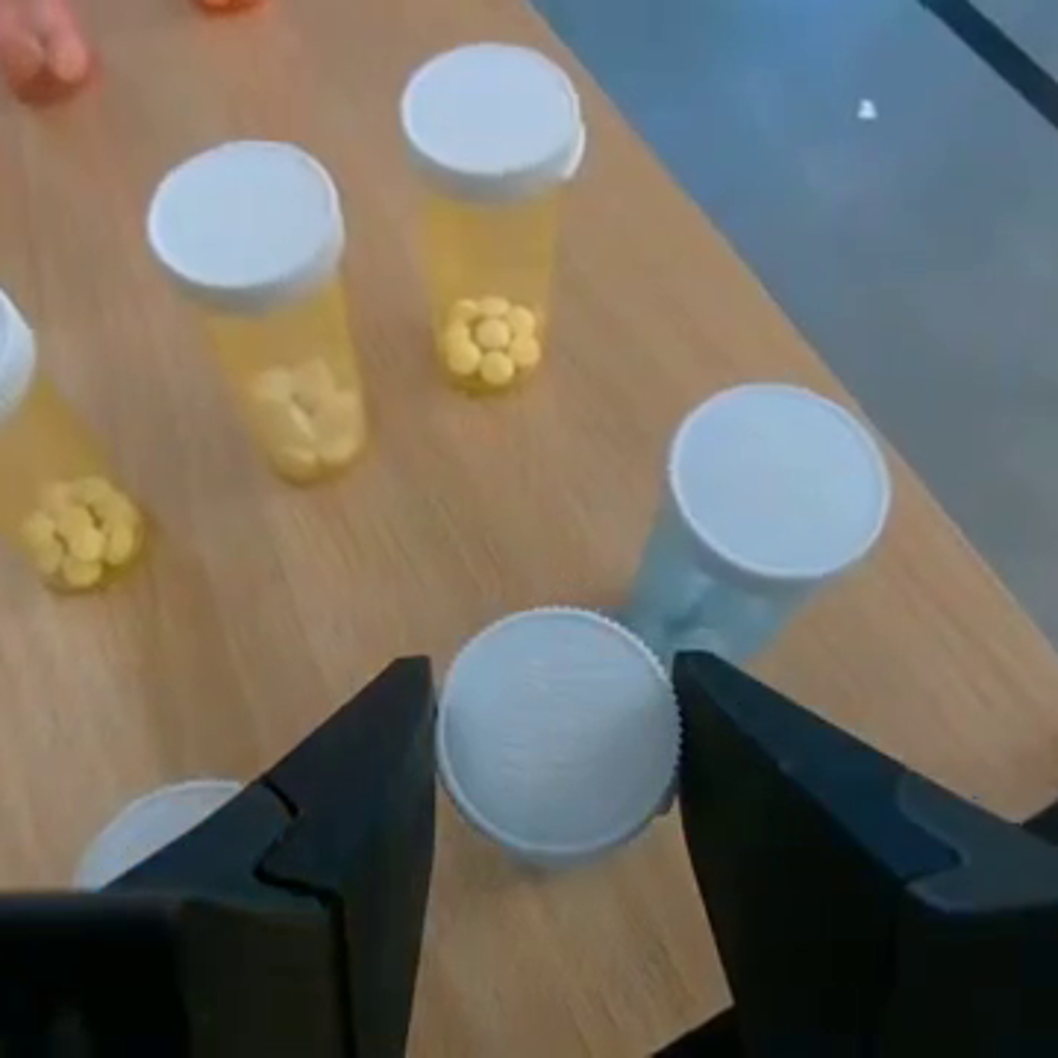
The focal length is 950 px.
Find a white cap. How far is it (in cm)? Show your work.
Location: (492, 101)
Edges: (404, 123), (583, 123)
Size in pixels = 583 - 404 = 179 px
Physical size ≈ 2.6 cm
Depth = focal length · physical size / size in pixels = 950 · 2.6 / 179 = 13.8 cm
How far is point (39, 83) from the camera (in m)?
0.219
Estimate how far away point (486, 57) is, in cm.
14.1
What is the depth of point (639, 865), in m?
0.154
